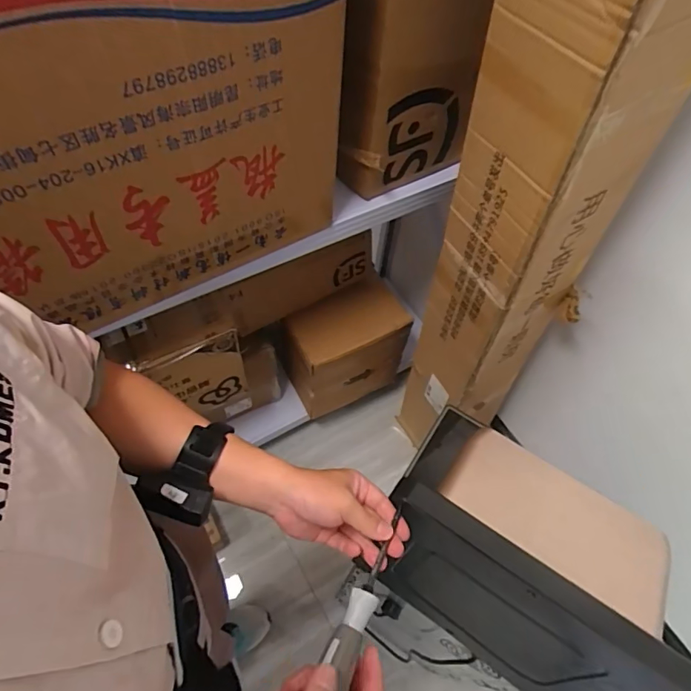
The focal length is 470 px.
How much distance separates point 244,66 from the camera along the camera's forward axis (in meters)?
0.54

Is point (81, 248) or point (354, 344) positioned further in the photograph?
point (354, 344)

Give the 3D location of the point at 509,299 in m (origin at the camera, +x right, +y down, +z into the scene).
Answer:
(0.284, -0.079, 0.819)

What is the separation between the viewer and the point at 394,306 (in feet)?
4.42

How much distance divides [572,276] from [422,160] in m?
0.36

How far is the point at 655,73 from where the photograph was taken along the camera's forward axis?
0.53m

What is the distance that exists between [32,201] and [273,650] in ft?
4.15

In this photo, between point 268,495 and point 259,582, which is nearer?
point 268,495

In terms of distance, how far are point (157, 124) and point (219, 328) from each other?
45.6 cm

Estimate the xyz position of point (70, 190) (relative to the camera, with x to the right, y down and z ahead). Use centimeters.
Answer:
(-30.6, -17.3, 52.6)

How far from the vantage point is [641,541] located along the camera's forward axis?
1.662ft

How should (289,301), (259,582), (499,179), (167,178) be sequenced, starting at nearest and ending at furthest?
(167,178)
(499,179)
(289,301)
(259,582)

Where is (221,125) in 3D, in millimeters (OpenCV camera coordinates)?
(-152, -269, 579)

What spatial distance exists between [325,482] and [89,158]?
16.86 inches

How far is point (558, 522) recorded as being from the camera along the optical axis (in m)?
0.50

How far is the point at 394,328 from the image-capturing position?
1310 mm

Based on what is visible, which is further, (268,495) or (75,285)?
(75,285)

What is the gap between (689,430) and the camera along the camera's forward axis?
117.5 centimetres

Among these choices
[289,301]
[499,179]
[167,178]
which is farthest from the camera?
[289,301]

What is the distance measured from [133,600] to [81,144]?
444mm

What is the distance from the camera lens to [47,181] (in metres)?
0.51

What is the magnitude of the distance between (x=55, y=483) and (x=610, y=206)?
2.644 feet

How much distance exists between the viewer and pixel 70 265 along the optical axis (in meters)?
0.60
